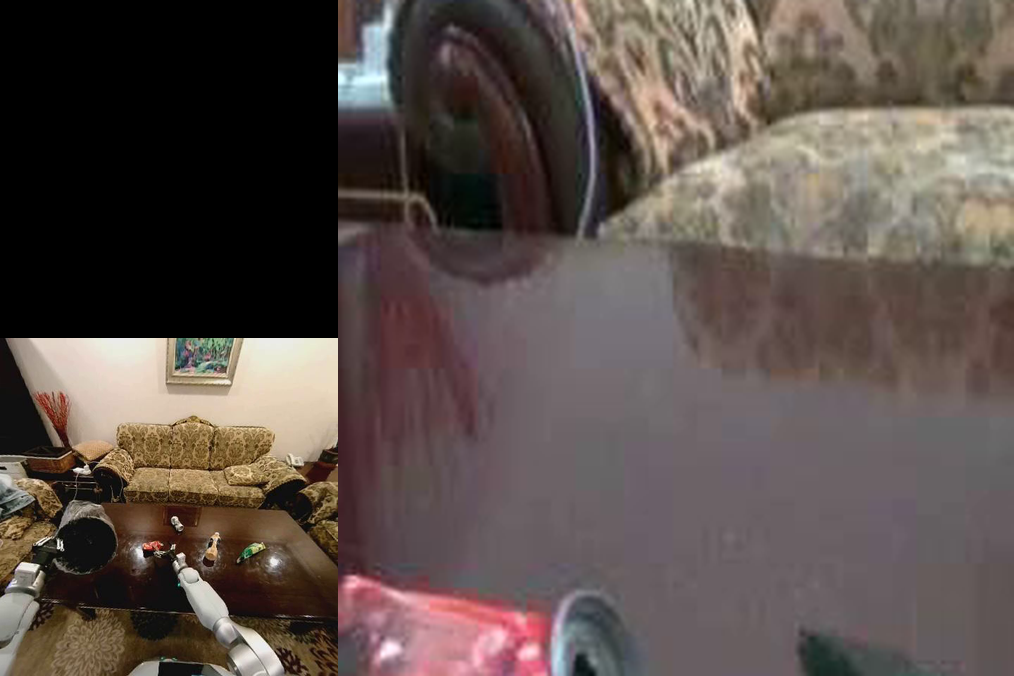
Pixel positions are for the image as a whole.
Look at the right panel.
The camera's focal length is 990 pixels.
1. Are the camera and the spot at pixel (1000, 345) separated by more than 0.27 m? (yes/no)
yes
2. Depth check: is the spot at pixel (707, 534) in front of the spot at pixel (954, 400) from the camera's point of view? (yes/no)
yes
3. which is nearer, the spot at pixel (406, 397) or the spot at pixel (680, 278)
the spot at pixel (406, 397)
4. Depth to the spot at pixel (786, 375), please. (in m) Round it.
about 0.51 m
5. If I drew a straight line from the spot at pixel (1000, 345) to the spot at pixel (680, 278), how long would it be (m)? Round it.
about 0.21 m
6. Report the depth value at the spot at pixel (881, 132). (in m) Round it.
about 1.36 m
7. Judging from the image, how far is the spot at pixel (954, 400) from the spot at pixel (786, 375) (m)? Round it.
about 0.08 m
